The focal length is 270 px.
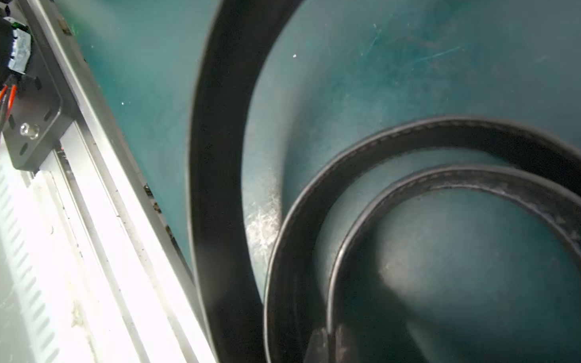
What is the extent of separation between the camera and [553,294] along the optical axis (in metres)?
0.09

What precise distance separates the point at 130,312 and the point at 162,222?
54mm

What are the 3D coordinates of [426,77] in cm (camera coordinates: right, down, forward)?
(6.6, -4.6, 12.3)

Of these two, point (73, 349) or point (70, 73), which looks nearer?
point (73, 349)

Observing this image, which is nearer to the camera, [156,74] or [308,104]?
[308,104]

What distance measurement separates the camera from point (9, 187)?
260 millimetres

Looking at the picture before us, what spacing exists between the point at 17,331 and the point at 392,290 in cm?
27.5

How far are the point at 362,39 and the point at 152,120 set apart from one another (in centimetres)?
15.0

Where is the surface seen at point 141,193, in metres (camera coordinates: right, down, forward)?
(-0.099, 0.008, 0.193)

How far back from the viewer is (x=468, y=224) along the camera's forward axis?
103mm

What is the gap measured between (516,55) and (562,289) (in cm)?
9.1

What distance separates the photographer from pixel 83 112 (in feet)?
0.76

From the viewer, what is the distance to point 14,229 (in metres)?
0.24

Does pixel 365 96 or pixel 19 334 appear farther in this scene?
pixel 19 334

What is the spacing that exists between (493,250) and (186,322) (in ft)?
0.52

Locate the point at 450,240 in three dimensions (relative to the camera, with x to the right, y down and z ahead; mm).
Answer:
(69, 23, 106)

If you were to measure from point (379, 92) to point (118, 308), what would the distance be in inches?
7.84

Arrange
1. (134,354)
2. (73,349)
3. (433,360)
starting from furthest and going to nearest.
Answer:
1. (73,349)
2. (134,354)
3. (433,360)

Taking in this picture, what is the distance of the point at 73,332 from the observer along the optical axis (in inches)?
7.54

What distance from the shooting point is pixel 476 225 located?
10.2 cm

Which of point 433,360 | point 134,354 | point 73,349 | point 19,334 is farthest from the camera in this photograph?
point 19,334

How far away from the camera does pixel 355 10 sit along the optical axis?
0.15 metres

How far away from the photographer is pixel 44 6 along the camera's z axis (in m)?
0.28
